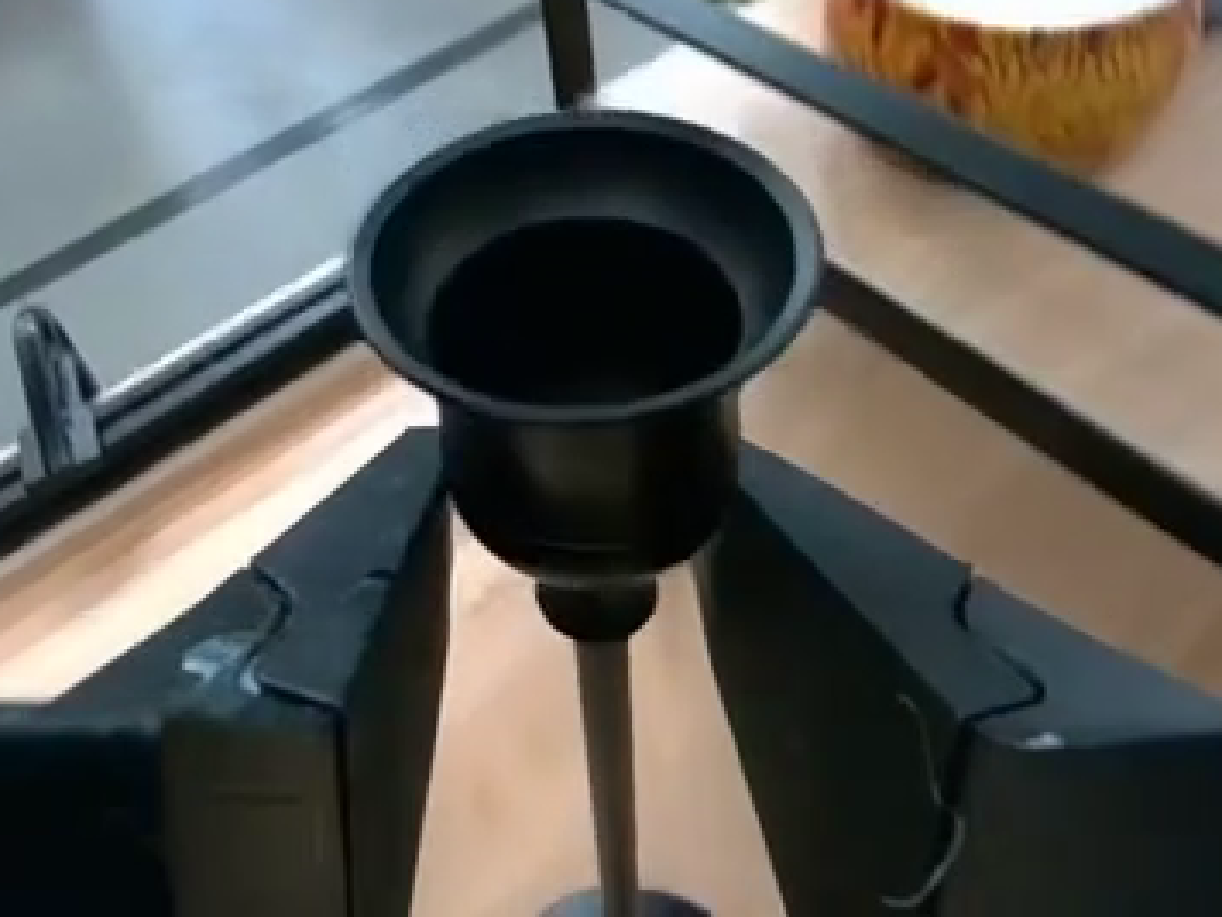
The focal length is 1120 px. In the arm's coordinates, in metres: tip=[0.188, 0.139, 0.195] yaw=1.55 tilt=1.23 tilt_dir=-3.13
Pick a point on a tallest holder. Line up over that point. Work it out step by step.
Tallest holder: pixel (588, 248)
Going straight down, the gripper lands at: (574, 500)
Error right in the picture ≈ 0.003 m
Error up in the picture ≈ 0.006 m
Picture right, in the arm's axes = (cos(yaw), sin(yaw)) = (cos(1.55), sin(1.55)) = (0.021, 1.000)
Picture up, in the arm's axes = (-sin(yaw), cos(yaw)) = (-1.000, 0.021)
Move = error right * picture right + error up * picture up = 0.003 * (0.021, 1.000) + 0.006 * (-1.000, 0.021) = (-0.006, 0.003) m
Goal = tip + move = (0.188, 0.139) + (-0.006, 0.003) = (0.182, 0.142) m
Distance to move = sqrt((-0.006)^2 + 0.003^2) = 0.007 m
Lined up already (within 0.02 m)? 0.007 < 0.02, so yes
